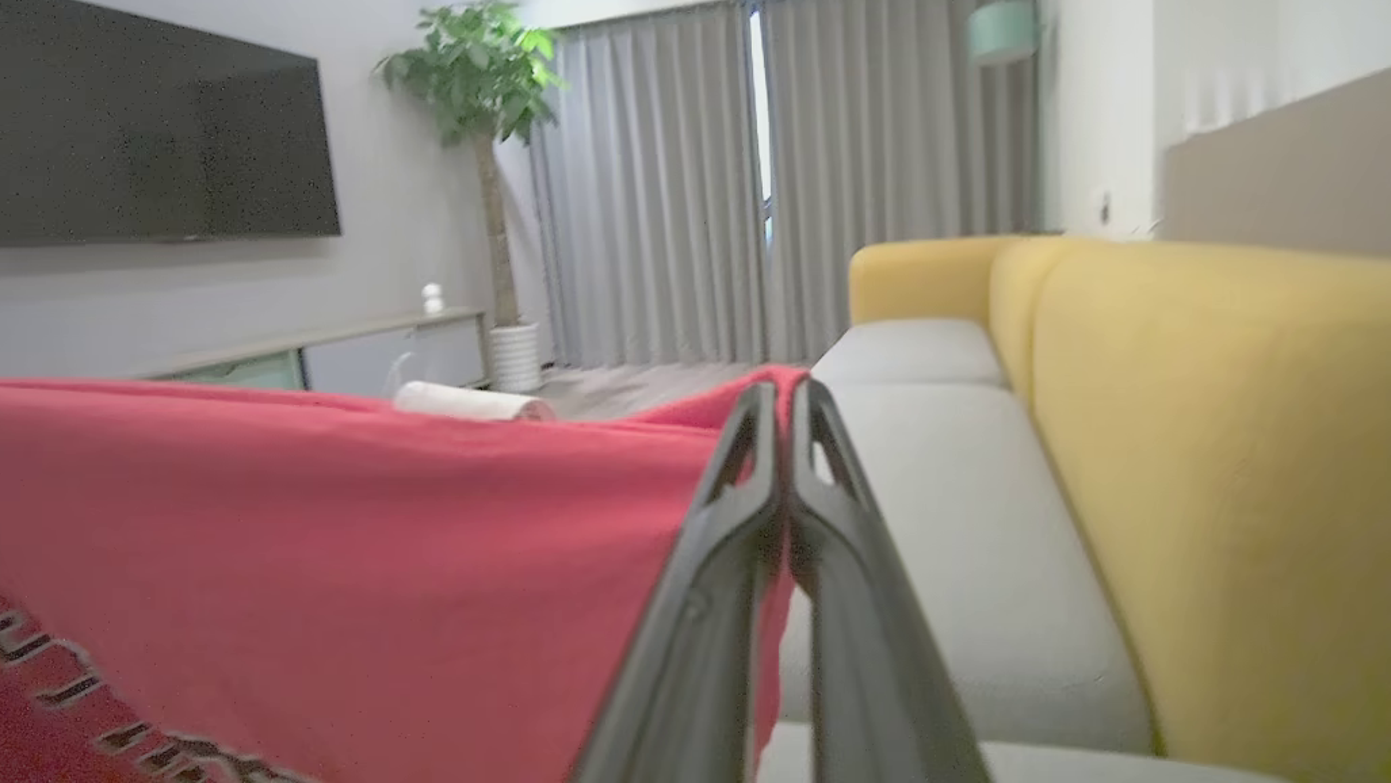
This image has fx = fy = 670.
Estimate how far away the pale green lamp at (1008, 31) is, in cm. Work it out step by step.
Actual size ≈ 27.5 cm
Edges: (969, 39), (1036, 27)
Size in pixels = √((1036 - 969)² + (39 - 27)²) = 68 px
Depth = focal length × actual size / size in pixels = 670 × 27.5 / 68 = 271.0 cm
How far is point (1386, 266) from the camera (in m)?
0.547
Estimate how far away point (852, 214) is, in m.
3.640
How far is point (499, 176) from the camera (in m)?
3.403
